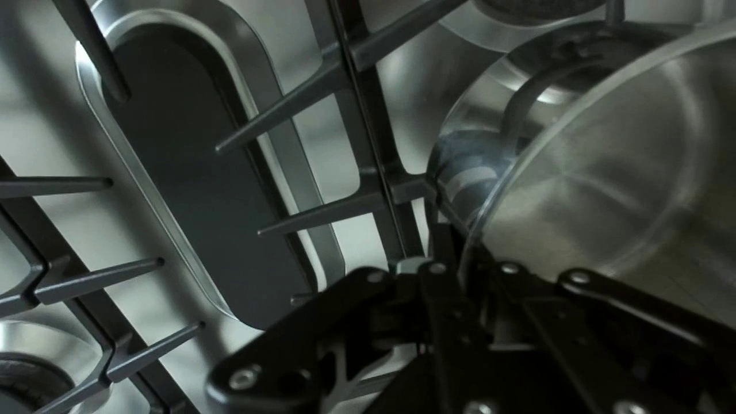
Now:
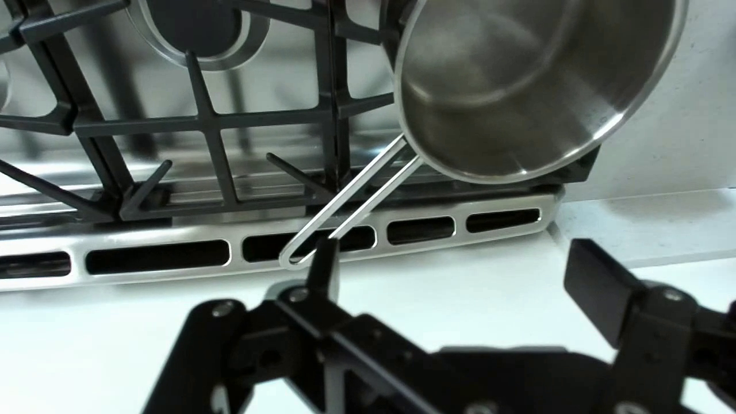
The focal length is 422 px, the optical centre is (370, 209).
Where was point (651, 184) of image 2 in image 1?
out of view
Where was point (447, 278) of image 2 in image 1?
out of view
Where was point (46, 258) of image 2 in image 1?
out of view
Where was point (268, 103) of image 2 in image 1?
hidden
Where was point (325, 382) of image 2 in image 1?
on the gripper
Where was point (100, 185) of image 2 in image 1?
out of view
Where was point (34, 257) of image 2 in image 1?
out of view
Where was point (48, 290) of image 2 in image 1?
out of view
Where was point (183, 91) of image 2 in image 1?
hidden
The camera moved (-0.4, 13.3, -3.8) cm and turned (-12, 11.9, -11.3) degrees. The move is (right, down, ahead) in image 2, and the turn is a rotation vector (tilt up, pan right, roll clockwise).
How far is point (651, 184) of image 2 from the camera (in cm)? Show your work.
Match in image 1: out of view, so can't triangulate
Depth by eye ~ 55.3 cm
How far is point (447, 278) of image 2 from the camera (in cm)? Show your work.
Match in image 1: out of view, so can't triangulate
Depth by eye ~ 47.8 cm
